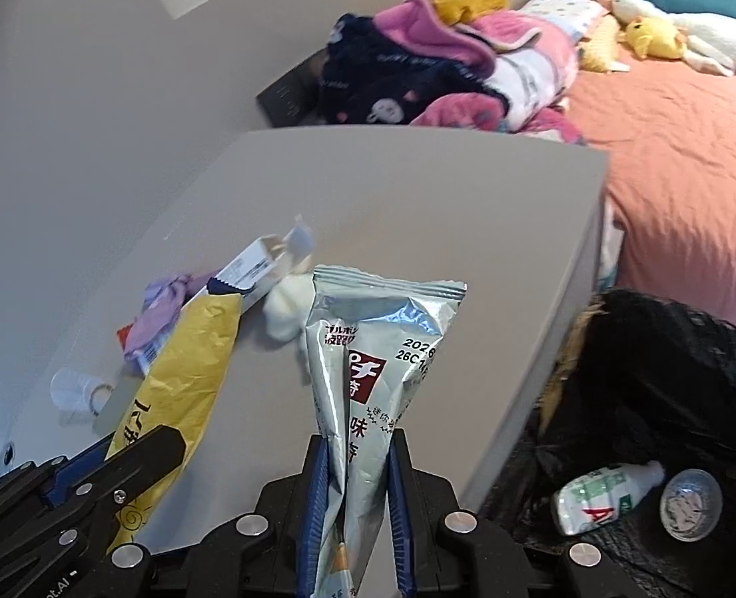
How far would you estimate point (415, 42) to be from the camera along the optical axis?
1.676 ft

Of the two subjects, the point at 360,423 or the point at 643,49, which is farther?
the point at 643,49

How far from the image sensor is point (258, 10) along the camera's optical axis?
0.514 m

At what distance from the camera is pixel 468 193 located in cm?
31.5

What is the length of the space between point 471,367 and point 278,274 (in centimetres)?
14.4

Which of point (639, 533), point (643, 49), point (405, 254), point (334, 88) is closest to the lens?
point (405, 254)

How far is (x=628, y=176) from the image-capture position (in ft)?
2.076

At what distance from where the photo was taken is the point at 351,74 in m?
0.553

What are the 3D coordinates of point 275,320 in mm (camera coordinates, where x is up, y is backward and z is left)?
(-14, -278, 64)

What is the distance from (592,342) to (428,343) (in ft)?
0.956

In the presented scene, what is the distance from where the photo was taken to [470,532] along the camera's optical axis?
0.071 metres

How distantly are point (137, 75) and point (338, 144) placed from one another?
29.4cm

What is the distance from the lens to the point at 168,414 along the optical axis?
5.70 inches

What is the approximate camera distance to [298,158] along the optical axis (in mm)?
455

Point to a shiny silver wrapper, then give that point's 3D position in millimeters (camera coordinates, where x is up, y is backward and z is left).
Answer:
(364, 401), at (-29, -114, 1)

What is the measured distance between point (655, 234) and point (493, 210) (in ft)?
1.686

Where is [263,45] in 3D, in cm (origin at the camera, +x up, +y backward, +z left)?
(40.8, -54.5, 16.0)

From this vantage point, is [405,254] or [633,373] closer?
[405,254]
